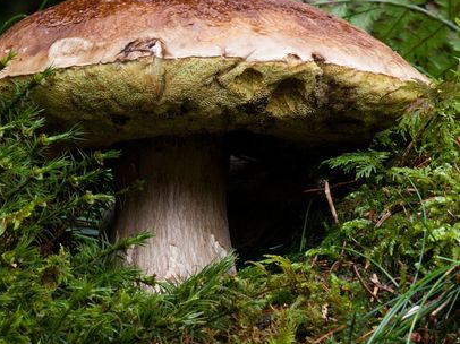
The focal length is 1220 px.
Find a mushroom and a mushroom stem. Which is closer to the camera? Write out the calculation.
Mushroom: at (198, 97), depth ≈ 42.1 cm
Mushroom stem: at (176, 205), depth ≈ 47.8 cm
Depths: 42.1 < 47.8
Closer: mushroom
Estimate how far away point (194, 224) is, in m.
0.477
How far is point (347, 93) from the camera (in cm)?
43.6
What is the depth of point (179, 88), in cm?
41.6
